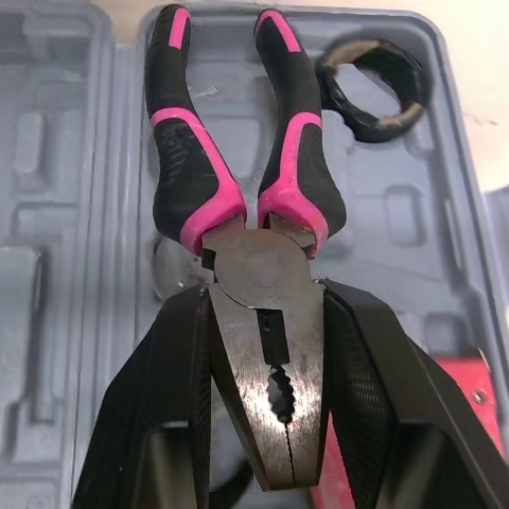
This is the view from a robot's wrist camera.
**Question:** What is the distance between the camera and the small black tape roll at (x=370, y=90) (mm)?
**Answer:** roughly 168 millimeters

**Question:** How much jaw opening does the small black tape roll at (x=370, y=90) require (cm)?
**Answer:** roughly 4.5 centimeters

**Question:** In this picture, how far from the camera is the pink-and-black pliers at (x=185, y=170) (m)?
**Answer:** roughly 0.105 meters

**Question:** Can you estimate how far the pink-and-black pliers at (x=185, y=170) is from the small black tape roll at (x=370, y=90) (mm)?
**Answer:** roughly 104 millimeters

